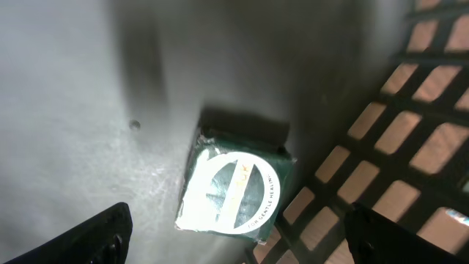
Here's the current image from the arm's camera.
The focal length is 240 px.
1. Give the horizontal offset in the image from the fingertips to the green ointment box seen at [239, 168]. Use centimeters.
right: 0.3 cm
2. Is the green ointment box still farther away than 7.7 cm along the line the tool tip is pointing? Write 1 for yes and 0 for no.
0
